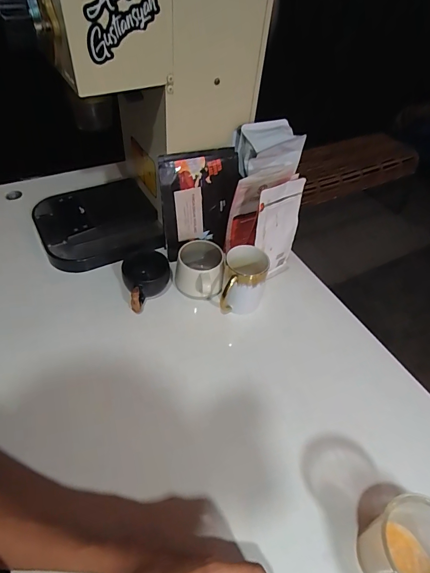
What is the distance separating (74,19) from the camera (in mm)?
432

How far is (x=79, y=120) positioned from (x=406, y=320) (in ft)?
5.743

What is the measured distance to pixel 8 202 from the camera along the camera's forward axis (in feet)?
2.484

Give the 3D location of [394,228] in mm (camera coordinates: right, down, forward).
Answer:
(1022, -331, 2053)

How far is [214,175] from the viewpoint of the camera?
609mm

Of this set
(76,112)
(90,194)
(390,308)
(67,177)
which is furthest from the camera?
(390,308)

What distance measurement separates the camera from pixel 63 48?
43.7 cm

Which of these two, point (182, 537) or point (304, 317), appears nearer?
point (182, 537)

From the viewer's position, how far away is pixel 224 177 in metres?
0.617

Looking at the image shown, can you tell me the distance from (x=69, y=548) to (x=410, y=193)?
2.204 m

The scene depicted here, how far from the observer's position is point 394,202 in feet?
6.638

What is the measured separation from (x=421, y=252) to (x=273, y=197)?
1559mm

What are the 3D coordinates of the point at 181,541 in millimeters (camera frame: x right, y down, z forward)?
(-38, 287, 407)

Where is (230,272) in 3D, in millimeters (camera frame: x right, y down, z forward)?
(24, -22, 574)

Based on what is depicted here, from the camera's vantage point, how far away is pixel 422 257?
179.3 cm

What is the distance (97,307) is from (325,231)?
1623mm

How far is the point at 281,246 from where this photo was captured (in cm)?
64.8

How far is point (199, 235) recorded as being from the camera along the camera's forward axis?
0.658m

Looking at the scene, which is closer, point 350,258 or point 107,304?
point 107,304

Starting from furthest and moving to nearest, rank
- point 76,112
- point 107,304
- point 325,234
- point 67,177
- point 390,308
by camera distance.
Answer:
point 325,234
point 390,308
point 67,177
point 107,304
point 76,112

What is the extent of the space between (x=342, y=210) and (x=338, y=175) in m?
0.303

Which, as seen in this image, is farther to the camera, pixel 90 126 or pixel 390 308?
pixel 390 308

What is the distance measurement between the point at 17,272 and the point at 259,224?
0.431 m
